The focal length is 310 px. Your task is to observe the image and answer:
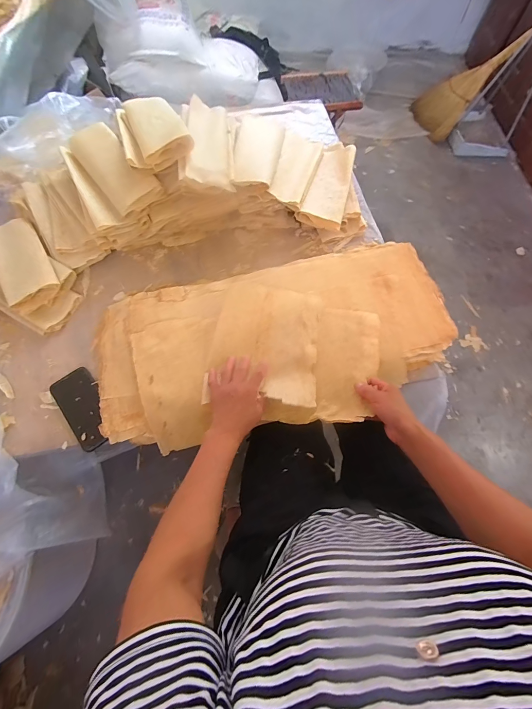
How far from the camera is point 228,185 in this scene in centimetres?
68.6

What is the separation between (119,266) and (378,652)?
810 millimetres

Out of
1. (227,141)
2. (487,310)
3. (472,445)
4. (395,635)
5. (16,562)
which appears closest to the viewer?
(395,635)

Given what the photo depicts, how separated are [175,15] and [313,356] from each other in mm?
1847

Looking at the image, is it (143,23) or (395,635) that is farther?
(143,23)

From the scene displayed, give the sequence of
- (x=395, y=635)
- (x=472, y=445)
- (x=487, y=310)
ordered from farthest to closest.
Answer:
1. (x=487, y=310)
2. (x=472, y=445)
3. (x=395, y=635)

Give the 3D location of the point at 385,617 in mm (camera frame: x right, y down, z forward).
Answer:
(83, 182, 215)

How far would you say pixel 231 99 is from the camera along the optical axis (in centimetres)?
153.0

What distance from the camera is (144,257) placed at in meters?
0.763

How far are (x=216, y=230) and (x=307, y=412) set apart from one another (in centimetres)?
53.2

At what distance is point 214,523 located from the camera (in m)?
0.409

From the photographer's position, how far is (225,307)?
25.37 inches

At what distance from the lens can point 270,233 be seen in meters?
0.793

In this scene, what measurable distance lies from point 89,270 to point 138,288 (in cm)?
13.6

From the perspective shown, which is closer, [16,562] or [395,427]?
[395,427]

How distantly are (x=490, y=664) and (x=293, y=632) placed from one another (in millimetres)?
114

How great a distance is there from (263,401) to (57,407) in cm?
42.1

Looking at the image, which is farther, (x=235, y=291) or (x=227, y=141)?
(x=227, y=141)

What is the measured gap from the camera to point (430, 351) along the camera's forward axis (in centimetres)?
64.7

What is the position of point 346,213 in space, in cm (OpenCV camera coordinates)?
(20.3, -35.8, 79.0)

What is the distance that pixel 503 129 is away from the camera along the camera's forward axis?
1.773 m

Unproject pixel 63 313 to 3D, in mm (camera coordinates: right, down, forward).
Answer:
(-452, -92, 692)

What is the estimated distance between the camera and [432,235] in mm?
1474
